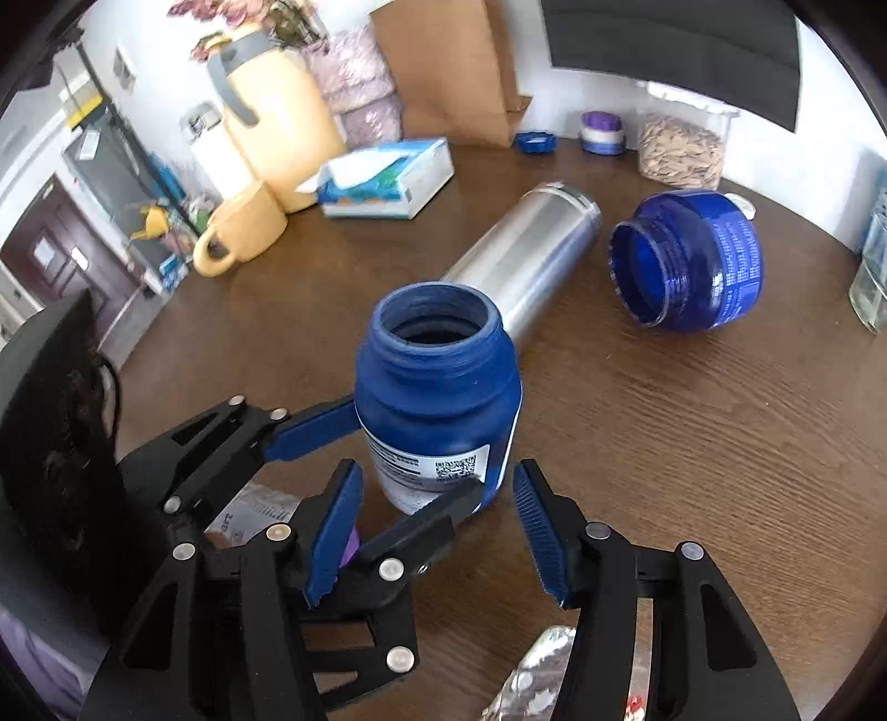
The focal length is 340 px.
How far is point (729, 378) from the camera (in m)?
0.16
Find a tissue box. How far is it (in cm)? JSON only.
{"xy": [414, 178], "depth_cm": 30.2}
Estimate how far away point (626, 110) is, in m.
0.29
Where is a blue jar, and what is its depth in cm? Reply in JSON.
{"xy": [438, 394], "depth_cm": 10.0}
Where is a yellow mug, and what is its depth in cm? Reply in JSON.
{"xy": [248, 223], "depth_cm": 35.4}
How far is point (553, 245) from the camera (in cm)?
18.1
